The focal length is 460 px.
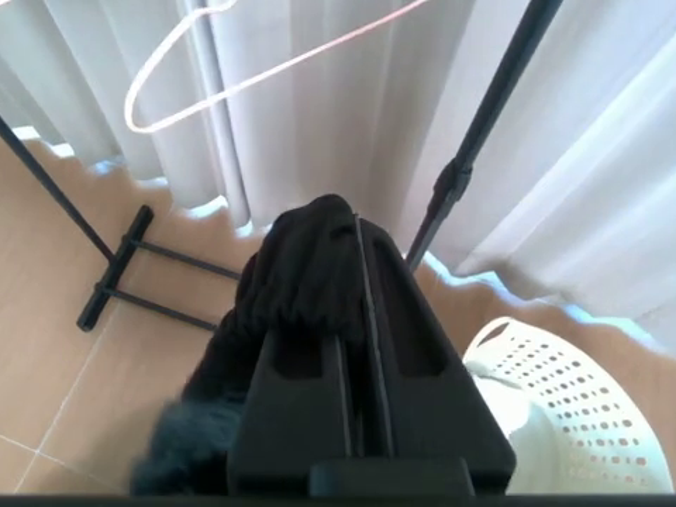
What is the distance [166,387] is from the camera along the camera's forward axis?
1.188m

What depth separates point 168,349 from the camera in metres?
1.229

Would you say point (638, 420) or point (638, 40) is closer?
point (638, 40)

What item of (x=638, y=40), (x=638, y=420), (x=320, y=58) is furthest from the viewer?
(x=638, y=420)

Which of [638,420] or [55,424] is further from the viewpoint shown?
[55,424]

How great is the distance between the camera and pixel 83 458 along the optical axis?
1.099 meters

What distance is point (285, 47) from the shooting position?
0.807 meters

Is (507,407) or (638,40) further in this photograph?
(507,407)

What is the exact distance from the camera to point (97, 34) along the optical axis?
2.848ft

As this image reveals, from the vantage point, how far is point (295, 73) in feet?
2.788

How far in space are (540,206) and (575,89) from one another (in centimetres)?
30.6

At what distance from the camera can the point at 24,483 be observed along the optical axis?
106.2 cm

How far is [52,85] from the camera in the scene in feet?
3.560

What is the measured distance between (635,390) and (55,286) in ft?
5.381

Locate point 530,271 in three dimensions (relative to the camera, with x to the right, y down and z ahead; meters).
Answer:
(0.494, 0.045, 1.216)

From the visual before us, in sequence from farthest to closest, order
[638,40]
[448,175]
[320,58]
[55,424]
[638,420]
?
[55,424] → [638,420] → [320,58] → [638,40] → [448,175]

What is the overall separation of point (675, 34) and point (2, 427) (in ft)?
5.042

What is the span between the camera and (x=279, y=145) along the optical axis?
3.426 feet

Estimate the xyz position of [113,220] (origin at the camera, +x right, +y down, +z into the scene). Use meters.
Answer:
(-0.695, -0.103, 1.382)

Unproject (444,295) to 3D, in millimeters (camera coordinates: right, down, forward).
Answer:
(308, 121, 1361)

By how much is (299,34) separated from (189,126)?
423 millimetres

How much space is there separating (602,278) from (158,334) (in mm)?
1143

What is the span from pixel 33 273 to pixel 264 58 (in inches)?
38.71
